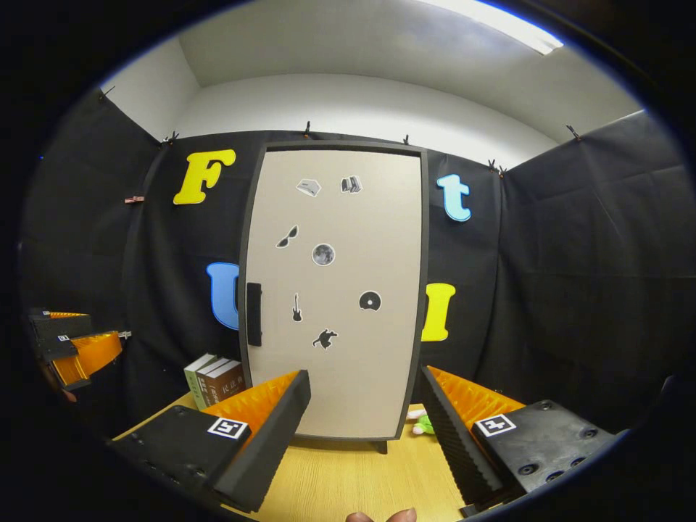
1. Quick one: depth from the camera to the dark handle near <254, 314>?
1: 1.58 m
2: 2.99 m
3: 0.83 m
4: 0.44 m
4
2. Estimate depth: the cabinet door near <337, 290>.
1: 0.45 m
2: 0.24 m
1
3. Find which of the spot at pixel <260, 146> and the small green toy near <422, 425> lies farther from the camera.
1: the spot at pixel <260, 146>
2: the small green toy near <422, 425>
1
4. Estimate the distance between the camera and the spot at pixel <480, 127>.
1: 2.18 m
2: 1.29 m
2
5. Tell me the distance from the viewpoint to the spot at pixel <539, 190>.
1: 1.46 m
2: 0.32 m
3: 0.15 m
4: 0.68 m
4
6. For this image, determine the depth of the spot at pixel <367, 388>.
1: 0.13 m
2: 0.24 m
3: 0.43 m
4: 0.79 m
3
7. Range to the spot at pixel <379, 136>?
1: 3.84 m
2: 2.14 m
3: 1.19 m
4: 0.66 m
3
